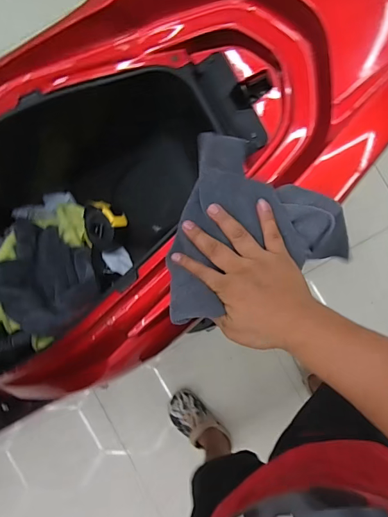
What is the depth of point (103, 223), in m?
0.643
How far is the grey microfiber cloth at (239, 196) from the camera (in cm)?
42.0
